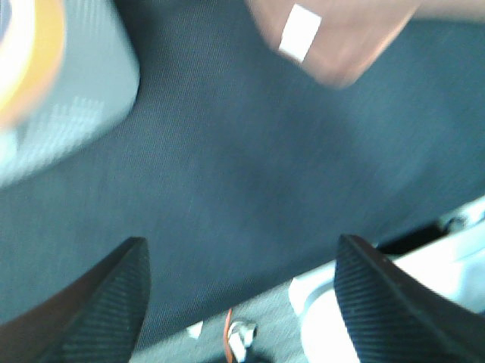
Operator: Up-down offset from the TCP line to the small white tag at pixel (301, 26), per the wrist camera? Give it in mm.
Robot: up: 69 mm
Operator: Tell me whether the jaws would still fall short of the small white tag at pixel (301, 26) once pushed 110 mm along their axis. Reply YES or NO.
Robot: YES
Operator: Looking at the image, is the small white tag at pixel (301, 26) situated on the gripper's left or right?
Robot: right
